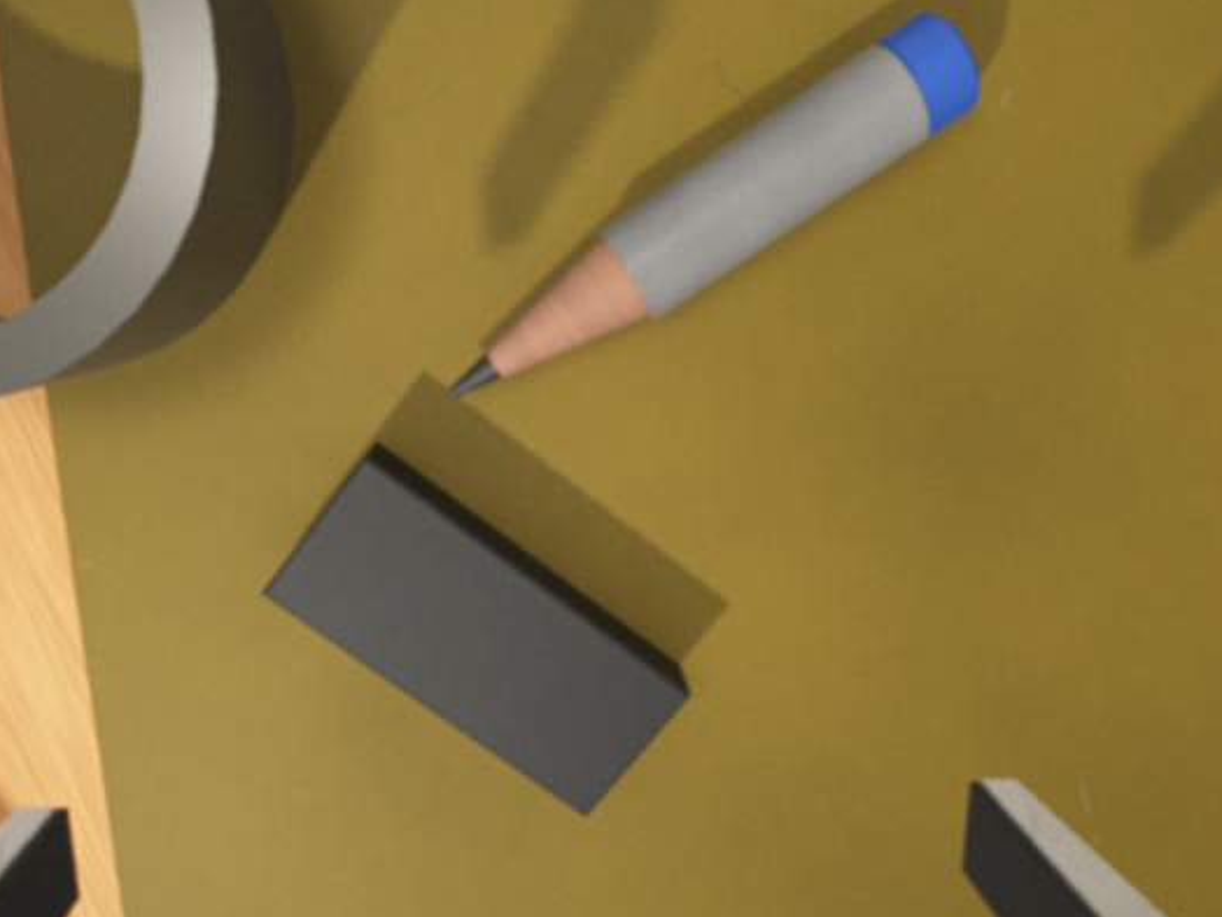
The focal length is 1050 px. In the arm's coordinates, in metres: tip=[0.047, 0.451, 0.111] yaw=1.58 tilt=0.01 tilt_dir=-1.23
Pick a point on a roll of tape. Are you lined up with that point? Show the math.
Roll of tape: at (155, 236)
Where the gripper would land: (529, 635)
Gap right in the picture ≈ -0.050 m
Gap up in the picture ≈ 0.070 m
Picture right, in the arm's axes = (cos(yaw), sin(yaw)) = (cos(1.58), sin(1.58)) = (-0.009, 1.000)
Picture up, in the arm's axes = (-sin(yaw), cos(yaw)) = (-1.000, -0.009)
Move = gap right × picture right + gap up × picture up = -0.050 × (-0.009, 1.000) + 0.070 × (-1.000, -0.009) = (-0.070, -0.051) m
New position = tip + move = (0.047, 0.451) + (-0.070, -0.051) = (-0.023, 0.400) m
Distance to move = √((-0.070)² + (-0.051)²) = 0.087 m
Lined up (within 0.02 m)? 0.087 ≥ 0.02, so no
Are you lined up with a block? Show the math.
Block: at (479, 631)
Where the gripper would land: (529, 635)
Gap right in the picture ≈ -0.009 m
Gap up in the picture ≈ 0.001 m
Picture right, in the arm's axes = (cos(yaw), sin(yaw)) = (cos(1.58), sin(1.58)) = (-0.009, 1.000)
Picture up, in the arm's axes = (-sin(yaw), cos(yaw)) = (-1.000, -0.009)
Move = gap right × picture right + gap up × picture up = -0.009 × (-0.009, 1.000) + 0.001 × (-1.000, -0.009) = (-0.001, -0.009) m
New position = tip + move = (0.047, 0.451) + (-0.001, -0.009) = (0.046, 0.442) m
Distance to move = √((-0.001)² + (-0.009)²) = 0.009 m
Lined up (within 0.02 m)? 0.009 < 0.02, so yes
